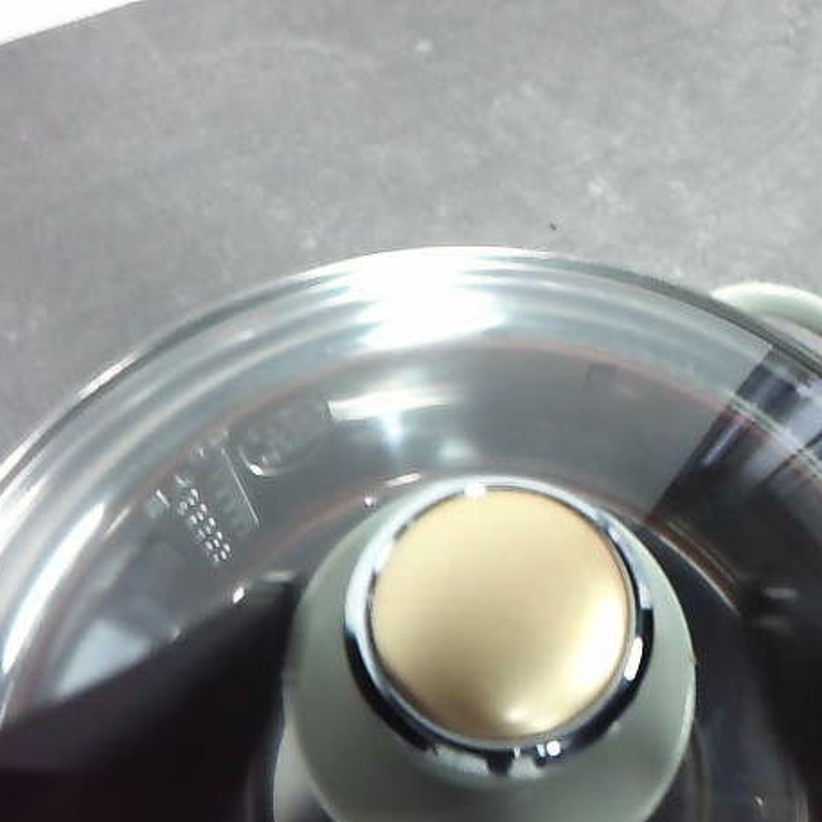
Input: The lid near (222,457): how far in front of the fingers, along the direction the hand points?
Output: 8.3 centimetres
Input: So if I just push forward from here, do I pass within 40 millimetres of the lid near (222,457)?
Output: no
